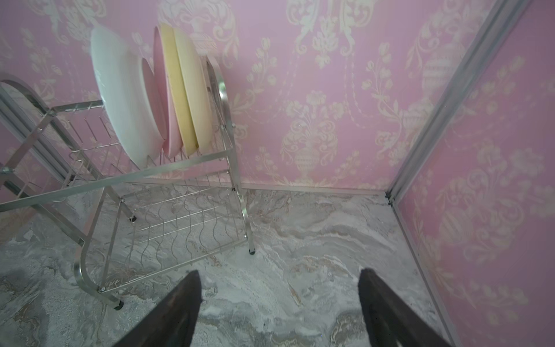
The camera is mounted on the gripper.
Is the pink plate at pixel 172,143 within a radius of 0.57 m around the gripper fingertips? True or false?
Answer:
True
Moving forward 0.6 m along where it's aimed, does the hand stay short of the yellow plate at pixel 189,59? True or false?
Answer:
False
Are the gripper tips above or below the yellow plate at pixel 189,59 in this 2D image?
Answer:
Below
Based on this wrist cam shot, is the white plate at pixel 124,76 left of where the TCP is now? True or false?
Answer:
True
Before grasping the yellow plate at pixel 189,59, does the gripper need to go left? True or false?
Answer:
True
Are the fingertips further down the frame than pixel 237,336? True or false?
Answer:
False
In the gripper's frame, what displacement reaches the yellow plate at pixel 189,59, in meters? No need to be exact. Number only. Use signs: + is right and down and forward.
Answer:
-0.12, -0.09, 0.25
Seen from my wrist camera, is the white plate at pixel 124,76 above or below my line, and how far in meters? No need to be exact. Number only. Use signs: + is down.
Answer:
-0.07
